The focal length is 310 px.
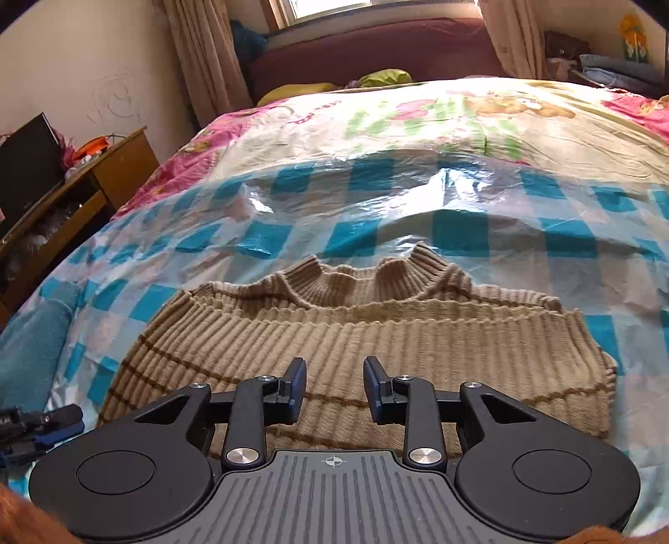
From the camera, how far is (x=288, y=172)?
42.8cm

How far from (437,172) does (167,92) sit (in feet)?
7.564

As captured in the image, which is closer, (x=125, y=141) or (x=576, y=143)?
(x=576, y=143)

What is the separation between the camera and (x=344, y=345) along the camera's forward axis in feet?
0.685

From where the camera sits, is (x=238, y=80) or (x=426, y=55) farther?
(x=238, y=80)

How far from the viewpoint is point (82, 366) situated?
28.6 centimetres

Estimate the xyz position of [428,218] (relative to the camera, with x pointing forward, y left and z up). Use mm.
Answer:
(296, -92, 70)

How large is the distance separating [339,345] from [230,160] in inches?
22.68

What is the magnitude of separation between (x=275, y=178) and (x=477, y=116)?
0.422m

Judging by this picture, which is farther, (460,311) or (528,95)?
(528,95)

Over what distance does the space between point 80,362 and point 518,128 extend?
2.540ft

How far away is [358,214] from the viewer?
34.9cm

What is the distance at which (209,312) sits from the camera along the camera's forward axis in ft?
0.890

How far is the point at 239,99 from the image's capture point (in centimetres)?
185.4

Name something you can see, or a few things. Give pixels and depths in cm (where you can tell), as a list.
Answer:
- floral bedspread [418,113]: 57.7 cm
- blue-and-white checked plastic sheet [376,218]: 33.3 cm
- towel [29,347]
- wooden desk [117,168]: 107.6 cm
- beige ribbed sweater [356,331]: 22.1 cm

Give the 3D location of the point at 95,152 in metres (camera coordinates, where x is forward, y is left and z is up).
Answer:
(1.050, 1.148, 0.650)

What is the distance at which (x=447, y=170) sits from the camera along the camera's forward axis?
1.165ft

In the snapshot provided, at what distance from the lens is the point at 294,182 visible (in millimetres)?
412
